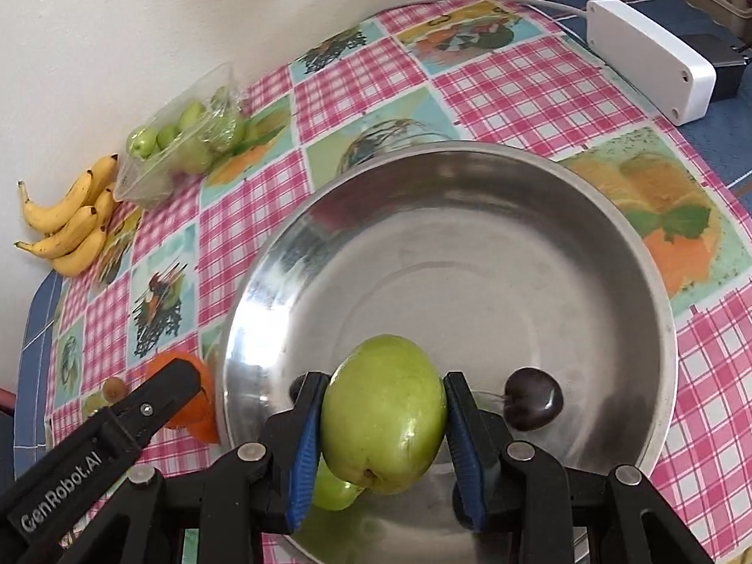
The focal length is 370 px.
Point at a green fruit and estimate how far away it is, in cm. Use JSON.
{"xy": [384, 402], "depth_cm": 9.3}
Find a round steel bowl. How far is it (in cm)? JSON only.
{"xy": [488, 255], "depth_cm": 19.5}
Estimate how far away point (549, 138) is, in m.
0.21
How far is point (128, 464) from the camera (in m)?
0.08
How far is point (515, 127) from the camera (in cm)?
22.2
